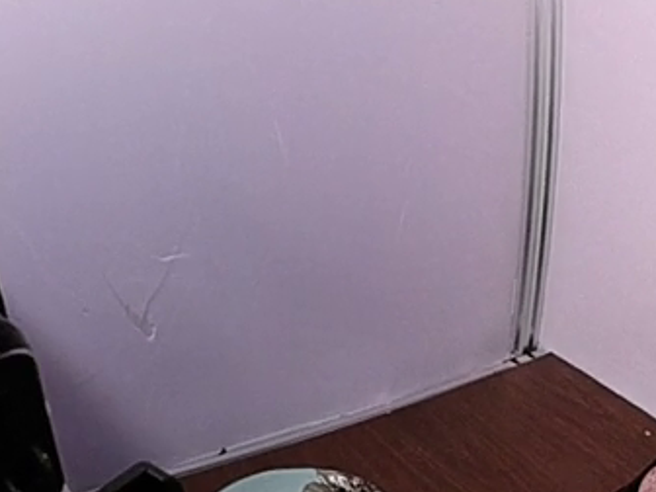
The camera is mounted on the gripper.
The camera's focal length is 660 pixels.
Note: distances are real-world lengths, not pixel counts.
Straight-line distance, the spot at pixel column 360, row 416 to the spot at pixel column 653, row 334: 36.3 centimeters.
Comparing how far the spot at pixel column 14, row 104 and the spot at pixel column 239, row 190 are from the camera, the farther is the spot at pixel column 239, row 190.
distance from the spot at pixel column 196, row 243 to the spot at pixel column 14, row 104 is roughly 22.7 centimeters
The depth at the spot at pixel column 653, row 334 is 71.3 centimeters.
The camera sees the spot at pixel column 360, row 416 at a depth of 76.4 centimeters.
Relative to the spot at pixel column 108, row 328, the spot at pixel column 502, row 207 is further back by 19.7 centimeters.
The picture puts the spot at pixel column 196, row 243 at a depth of 65.9 centimeters.
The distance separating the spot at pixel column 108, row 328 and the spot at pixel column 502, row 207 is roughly 50.5 centimeters.
